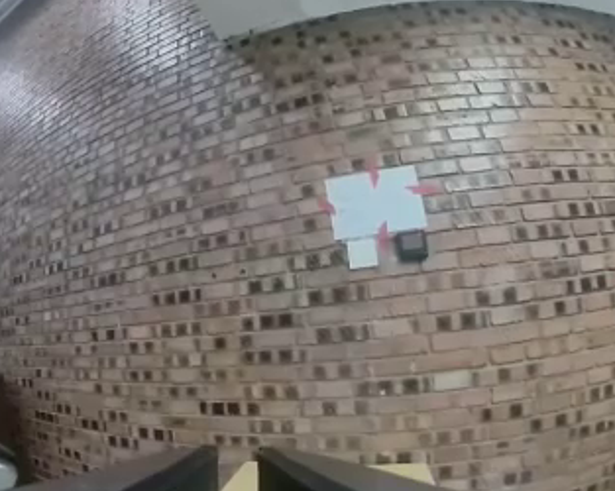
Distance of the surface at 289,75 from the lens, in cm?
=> 116.0 cm
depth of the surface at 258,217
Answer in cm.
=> 104.8 cm
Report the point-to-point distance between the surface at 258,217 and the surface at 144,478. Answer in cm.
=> 101.9 cm
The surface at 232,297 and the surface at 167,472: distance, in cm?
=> 97.2 cm
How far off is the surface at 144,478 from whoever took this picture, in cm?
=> 5.1 cm
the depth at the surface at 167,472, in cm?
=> 5.8 cm
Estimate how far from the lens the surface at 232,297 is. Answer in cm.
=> 99.6 cm
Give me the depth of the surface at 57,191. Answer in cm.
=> 127.4 cm
